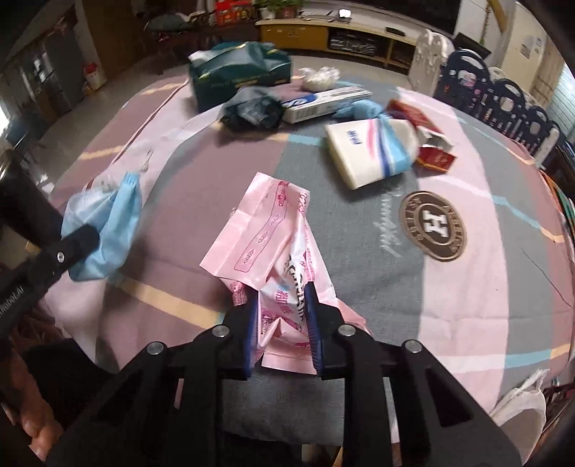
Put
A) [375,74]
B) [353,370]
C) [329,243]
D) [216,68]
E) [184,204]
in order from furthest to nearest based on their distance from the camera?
[375,74]
[216,68]
[184,204]
[329,243]
[353,370]

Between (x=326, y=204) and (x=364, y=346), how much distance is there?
0.145m

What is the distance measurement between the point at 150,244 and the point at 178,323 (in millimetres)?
80

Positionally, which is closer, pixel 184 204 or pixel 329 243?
pixel 329 243

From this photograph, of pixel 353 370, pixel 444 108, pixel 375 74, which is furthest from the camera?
pixel 375 74

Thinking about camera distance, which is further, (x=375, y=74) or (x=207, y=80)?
(x=375, y=74)

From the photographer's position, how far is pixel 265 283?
0.111 metres

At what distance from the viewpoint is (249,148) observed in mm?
234

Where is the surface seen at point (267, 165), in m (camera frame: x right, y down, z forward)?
(-0.018, -0.070, 0.220)

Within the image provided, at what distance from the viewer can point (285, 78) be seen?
29.2 centimetres

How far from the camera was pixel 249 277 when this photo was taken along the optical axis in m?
0.113

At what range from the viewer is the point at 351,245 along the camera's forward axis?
17.5 centimetres

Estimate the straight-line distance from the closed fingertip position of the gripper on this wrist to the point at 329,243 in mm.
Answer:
65

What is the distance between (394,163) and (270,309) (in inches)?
6.52

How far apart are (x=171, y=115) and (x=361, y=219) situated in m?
0.325

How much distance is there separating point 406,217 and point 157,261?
23.1cm

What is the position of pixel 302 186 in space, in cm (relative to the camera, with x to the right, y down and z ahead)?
(1.7, -4.4, 20.5)

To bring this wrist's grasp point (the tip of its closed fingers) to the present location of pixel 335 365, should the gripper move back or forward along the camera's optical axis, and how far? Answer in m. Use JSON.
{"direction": "back", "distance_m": 0.067}

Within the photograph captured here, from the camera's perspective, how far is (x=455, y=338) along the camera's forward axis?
12.9 cm

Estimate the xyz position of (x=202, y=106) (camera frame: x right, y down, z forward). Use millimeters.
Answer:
(-122, -188, 274)

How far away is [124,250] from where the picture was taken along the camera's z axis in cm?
12.6

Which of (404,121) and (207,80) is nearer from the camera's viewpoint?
(404,121)

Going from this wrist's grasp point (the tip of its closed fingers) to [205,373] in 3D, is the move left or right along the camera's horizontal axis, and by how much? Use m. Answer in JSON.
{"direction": "left", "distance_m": 0.025}

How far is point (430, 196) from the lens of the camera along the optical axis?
19.9cm

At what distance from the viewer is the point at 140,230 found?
0.616 ft

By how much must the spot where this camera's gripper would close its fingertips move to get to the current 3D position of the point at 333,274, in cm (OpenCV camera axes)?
(3.6, -0.5, 3.4)

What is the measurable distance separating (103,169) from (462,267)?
47.4cm
